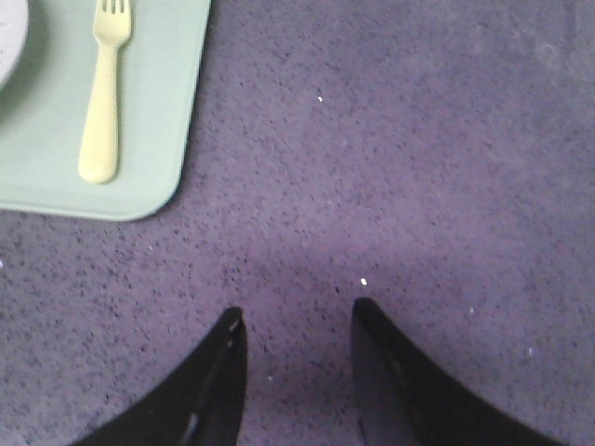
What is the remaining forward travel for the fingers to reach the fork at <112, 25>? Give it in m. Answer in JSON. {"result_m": 0.261}
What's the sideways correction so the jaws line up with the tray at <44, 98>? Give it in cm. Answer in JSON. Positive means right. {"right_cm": -17.1}
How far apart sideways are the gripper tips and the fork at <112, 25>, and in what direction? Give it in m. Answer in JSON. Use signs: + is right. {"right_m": -0.136}
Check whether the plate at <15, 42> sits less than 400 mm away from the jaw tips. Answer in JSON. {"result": true}
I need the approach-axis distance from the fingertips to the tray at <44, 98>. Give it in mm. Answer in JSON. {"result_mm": 215}
